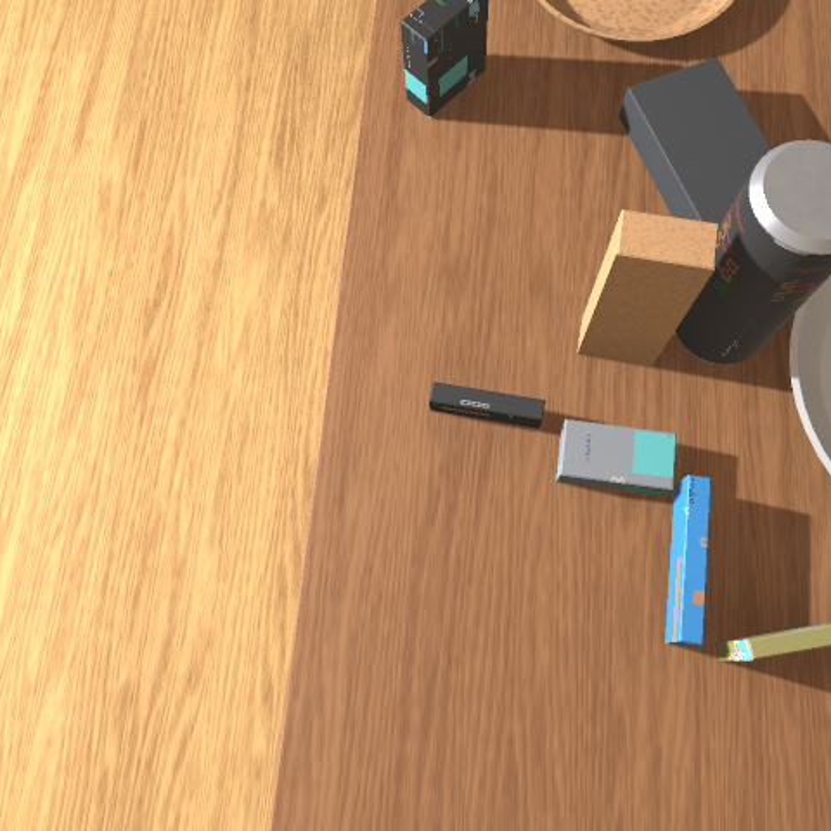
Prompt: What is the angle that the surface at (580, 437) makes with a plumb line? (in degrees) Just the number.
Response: 90

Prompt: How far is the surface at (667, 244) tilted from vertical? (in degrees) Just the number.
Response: 90

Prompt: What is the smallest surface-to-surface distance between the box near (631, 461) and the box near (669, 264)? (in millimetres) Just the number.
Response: 42

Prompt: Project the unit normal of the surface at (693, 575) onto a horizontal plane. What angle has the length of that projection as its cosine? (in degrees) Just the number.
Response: 89

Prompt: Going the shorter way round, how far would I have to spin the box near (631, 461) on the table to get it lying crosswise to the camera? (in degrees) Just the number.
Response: 8

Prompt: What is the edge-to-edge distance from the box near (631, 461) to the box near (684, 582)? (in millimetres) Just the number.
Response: 4

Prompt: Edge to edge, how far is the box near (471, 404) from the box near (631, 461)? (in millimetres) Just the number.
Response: 12

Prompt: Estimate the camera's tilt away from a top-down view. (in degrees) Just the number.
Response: 17

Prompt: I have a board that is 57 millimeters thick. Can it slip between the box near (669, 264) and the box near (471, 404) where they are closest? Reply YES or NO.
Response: NO

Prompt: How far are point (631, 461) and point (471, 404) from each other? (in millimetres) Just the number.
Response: 87

